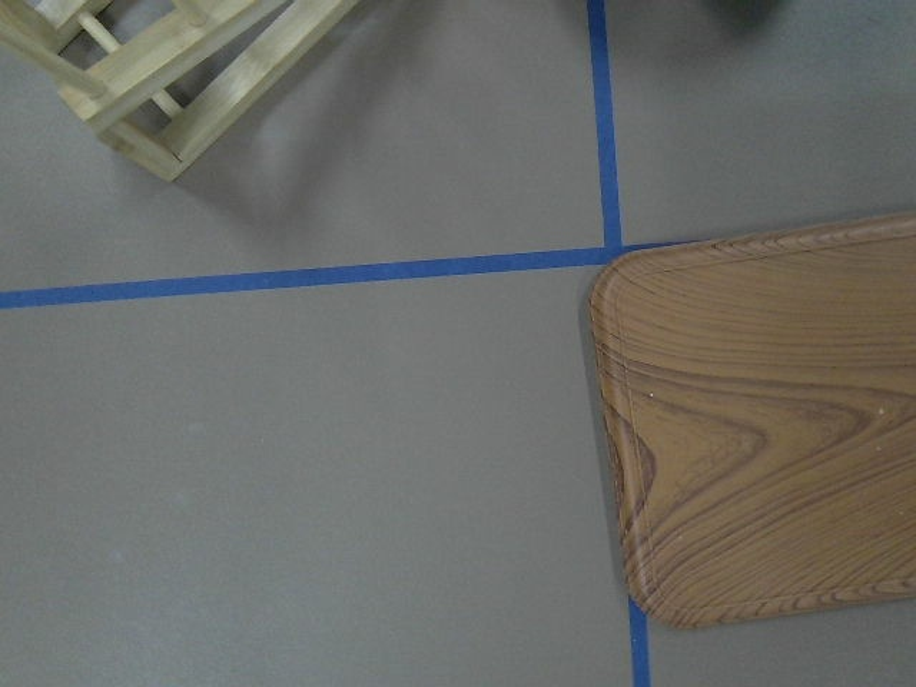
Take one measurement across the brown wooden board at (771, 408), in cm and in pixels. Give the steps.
Physical size ~ 21.3 cm
Edge pixels: (749, 237), (799, 610)
Apparent size = sqrt((799 - 749)**2 + (610 - 237)**2) = 376 px
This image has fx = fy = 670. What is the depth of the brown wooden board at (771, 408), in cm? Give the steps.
Distance = focal length * physical size / apparent size = 670 * 21.3 / 376 = 38.0 cm
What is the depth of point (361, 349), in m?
0.392
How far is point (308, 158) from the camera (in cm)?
39.1
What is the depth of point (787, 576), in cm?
37.6
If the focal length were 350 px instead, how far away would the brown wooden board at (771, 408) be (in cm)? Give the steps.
Distance = focal length * physical size / apparent size = 350 * 21.3 / 376 = 19.8 cm
